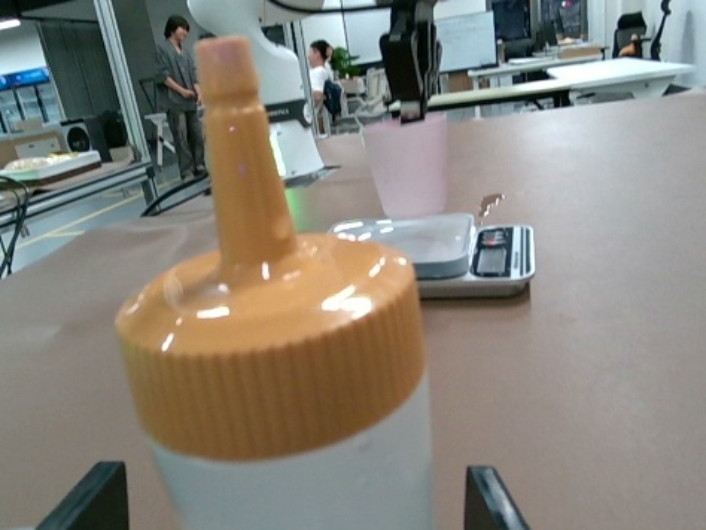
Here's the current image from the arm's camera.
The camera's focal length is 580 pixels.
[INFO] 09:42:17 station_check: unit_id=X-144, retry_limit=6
Query: Please tell me the depth of the cup located at <408, 165> as seen from the camera. [cm] Number only.
Result: 54.2
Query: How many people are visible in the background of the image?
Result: Two people.
Query: Depth order question: does the point at <514, 375> come after the point at <49, 301> going away from the camera? (yes/no)
Result: no
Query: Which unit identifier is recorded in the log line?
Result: X-144
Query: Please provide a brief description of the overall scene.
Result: A bottle with an orange nozzle cap stands in the foreground on a brown work surface, with a small digital scale and a pink cup behind it. A white robotic arm with a black gripper is positioned above the surface. The background shows a workspace with desks, office chairs and people.
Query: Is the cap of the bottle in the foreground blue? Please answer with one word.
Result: No
Query: Estimate how far the point at <350, 512> lies from the point at <258, 143> in the physical scene. [cm] Number only.
Result: 7.6
